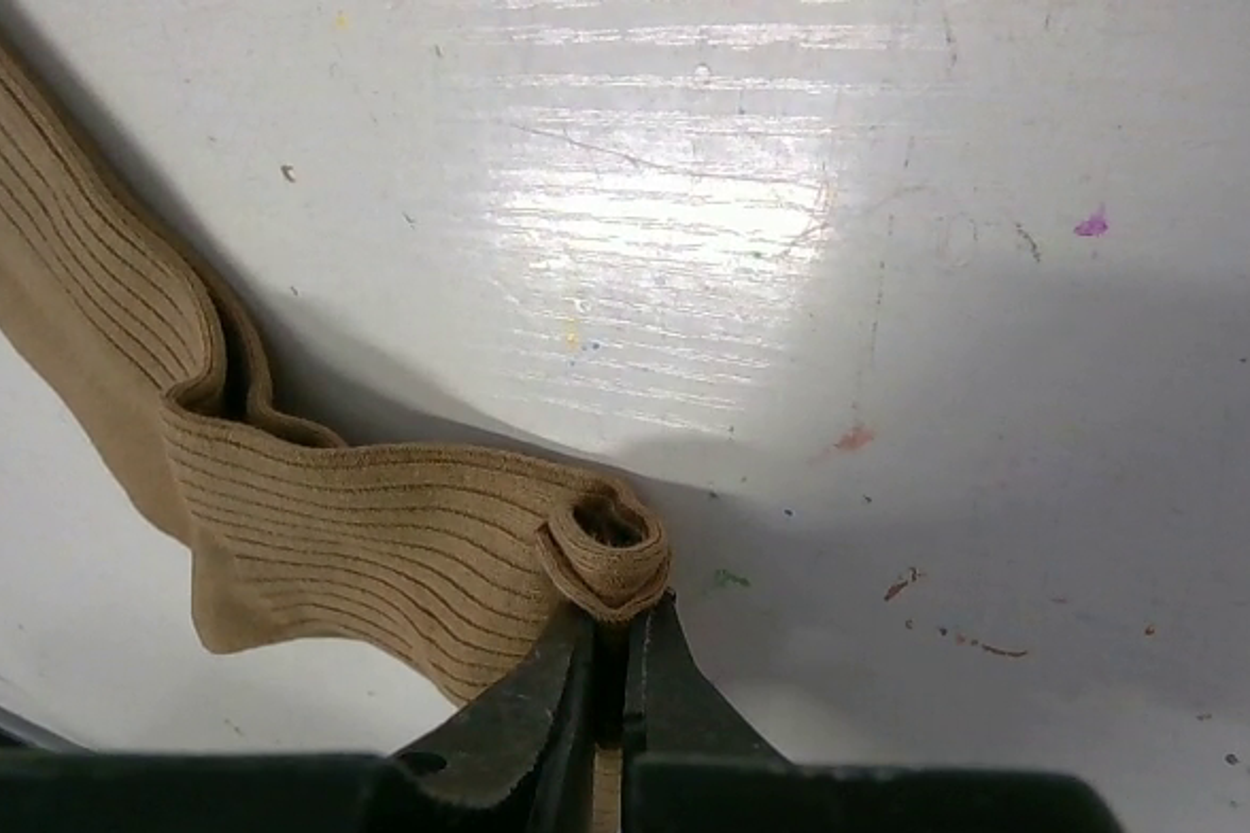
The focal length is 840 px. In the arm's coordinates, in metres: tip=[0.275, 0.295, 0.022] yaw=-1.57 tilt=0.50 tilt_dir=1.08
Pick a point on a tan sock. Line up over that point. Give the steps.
Tan sock: at (436, 553)
Where the gripper would land: (650, 570)
Error right in the image ≈ -0.042 m
Error up in the image ≈ -0.003 m
Image right, in the arm's axes = (cos(yaw), sin(yaw)) = (cos(-1.57), sin(-1.57)) = (0.001, -1.000)
Image up, in the arm's axes = (-sin(yaw), cos(yaw)) = (1.000, 0.001)
Move = error right × image right + error up × image up = -0.042 × (0.001, -1.000) + (-0.003) × (1.000, 0.001) = (-0.003, 0.042) m
New position = tip + move = (0.275, 0.295) + (-0.003, 0.042) = (0.272, 0.337) m
Distance to move = √((-0.003)² + 0.042²) = 0.042 m
Lined up already (within 0.02 m)? 0.042 ≥ 0.02, so no
